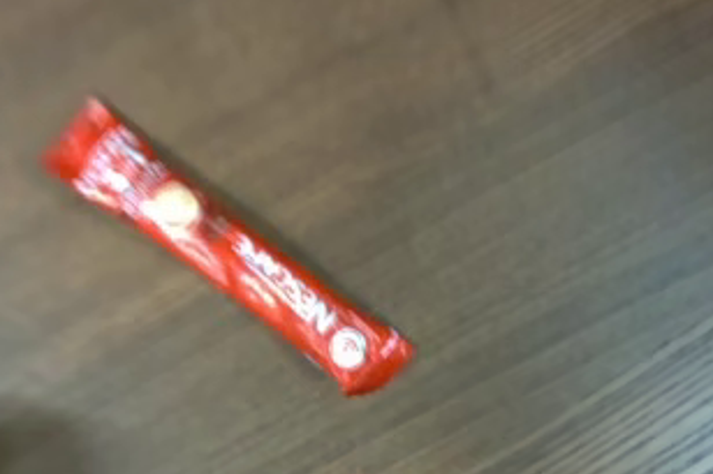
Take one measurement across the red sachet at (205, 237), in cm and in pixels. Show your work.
Real size ≈ 15.2 cm
Edges: (67, 131), (388, 378)
Apparent size = √((388 − 67)² + (378 − 131)²) = 405 px
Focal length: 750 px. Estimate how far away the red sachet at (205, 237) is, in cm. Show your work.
Distance from the camera = focal length × real size ÷ apparent size = 750 × 15.2 ÷ 405 = 28.1 cm
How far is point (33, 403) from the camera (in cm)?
28.8
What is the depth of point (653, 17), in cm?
31.1
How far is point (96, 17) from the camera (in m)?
0.28
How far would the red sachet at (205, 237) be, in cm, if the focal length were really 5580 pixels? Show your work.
Distance from the camera = focal length × real size ÷ apparent size = 5580 × 15.2 ÷ 405 = 209.4 cm
